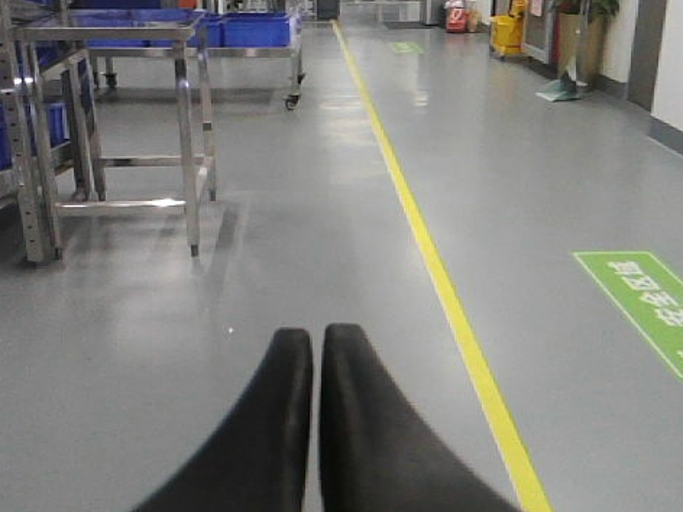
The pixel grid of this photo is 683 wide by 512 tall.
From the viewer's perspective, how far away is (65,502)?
140.7cm

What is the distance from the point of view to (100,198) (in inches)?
115.02

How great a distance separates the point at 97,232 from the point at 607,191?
2.080 meters

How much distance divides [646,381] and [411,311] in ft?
2.062

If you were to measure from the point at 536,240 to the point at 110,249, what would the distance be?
4.932 ft

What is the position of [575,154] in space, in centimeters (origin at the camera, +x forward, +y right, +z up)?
(359.9, 117.3, 51.4)

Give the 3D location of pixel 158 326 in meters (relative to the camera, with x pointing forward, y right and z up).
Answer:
(2.007, -0.509, -0.195)

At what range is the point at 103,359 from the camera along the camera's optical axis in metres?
1.856

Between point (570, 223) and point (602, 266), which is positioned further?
point (570, 223)

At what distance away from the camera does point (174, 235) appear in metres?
2.606

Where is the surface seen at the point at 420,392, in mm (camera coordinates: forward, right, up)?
(1742, 188, -323)

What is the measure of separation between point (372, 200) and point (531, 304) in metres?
0.982

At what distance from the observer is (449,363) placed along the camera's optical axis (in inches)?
73.06

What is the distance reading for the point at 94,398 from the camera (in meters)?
1.705

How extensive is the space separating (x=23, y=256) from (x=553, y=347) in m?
1.723

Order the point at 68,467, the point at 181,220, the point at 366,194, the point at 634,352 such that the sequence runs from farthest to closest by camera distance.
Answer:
1. the point at 366,194
2. the point at 181,220
3. the point at 634,352
4. the point at 68,467

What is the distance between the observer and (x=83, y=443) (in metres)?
1.563

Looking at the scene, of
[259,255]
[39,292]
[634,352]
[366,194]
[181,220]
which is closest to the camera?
[634,352]

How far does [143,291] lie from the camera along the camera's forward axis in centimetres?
220.2

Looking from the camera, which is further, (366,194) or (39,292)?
(366,194)

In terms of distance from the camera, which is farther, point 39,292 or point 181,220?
point 181,220

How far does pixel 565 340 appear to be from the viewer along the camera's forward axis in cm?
196.7

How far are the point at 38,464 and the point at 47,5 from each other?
70.70 inches
